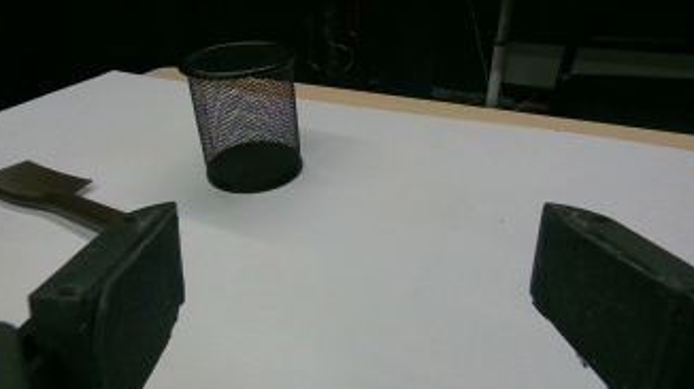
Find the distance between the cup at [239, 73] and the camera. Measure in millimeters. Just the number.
314
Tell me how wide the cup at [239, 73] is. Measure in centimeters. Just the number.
7.6
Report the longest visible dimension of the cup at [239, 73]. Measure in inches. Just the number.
4.9
